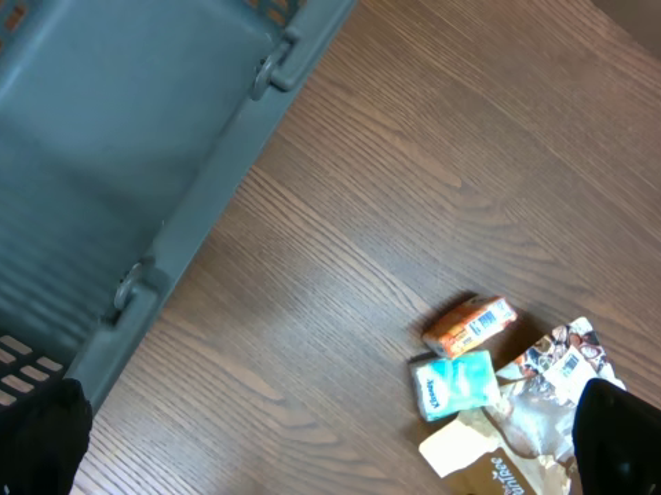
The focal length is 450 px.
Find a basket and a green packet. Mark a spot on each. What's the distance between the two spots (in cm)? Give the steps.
Basket: pixel (76, 116), depth ≈ 40.7 cm
Green packet: pixel (455, 382), depth ≈ 42.5 cm
Gap in the image plane ≈ 43.2 cm
Depth gap = 42.5 - 40.7 = 1.8 cm
Total distance = √(gap in the image plane² + depth gap²) = √(43.2² + 1.8²) = 43.2 cm
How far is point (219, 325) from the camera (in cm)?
43.7
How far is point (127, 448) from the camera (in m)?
0.42
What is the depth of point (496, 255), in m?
0.47
